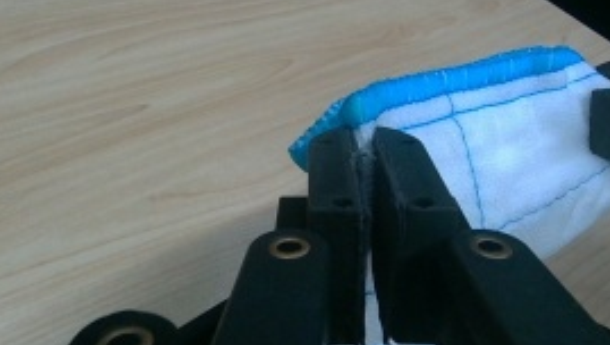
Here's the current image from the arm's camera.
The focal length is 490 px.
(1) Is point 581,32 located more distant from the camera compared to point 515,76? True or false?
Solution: true
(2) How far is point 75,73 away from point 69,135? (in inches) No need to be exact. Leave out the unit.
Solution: 2
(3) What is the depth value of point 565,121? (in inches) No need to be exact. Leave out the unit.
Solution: 6
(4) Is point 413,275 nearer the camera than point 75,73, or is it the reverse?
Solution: point 413,275
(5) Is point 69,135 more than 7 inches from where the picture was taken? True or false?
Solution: true
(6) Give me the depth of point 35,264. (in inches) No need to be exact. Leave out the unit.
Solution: 8
